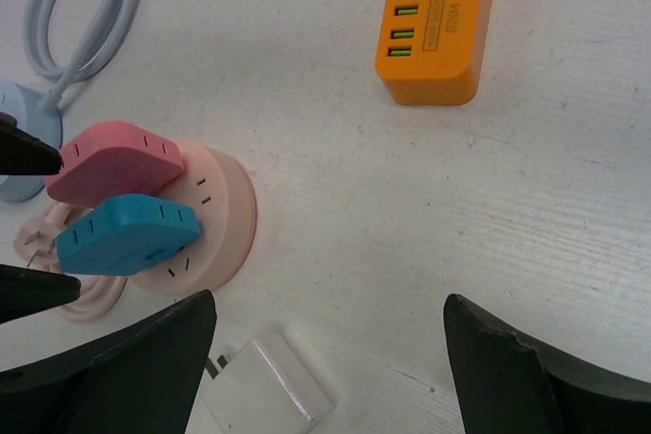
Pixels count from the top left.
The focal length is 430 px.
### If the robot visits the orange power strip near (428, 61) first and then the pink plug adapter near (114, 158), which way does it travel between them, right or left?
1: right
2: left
2: left

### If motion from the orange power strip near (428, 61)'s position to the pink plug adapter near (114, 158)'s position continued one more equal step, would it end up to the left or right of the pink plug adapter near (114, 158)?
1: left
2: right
1: left

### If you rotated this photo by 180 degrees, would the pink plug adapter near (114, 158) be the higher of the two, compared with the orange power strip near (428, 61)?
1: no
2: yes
2: yes

